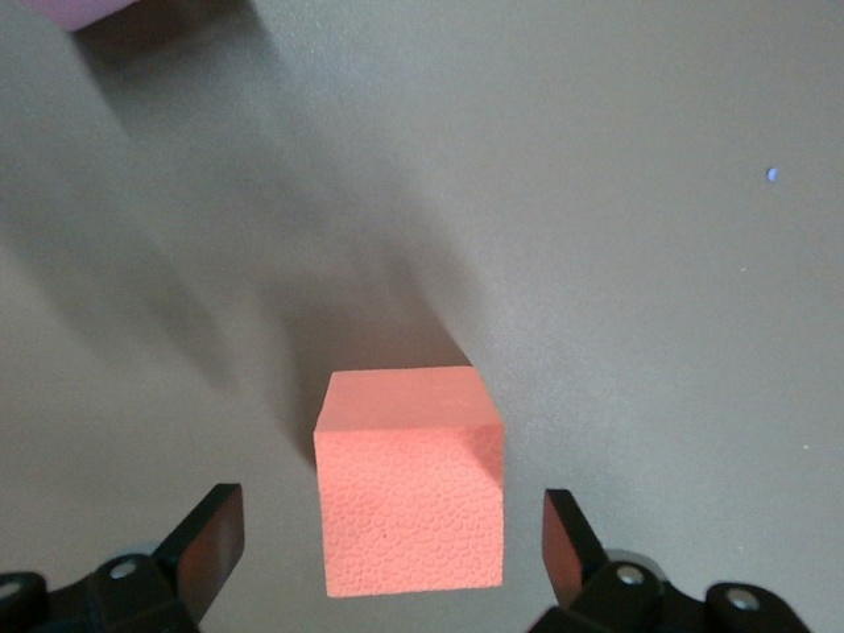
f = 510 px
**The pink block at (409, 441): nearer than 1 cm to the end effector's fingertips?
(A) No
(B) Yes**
(A)

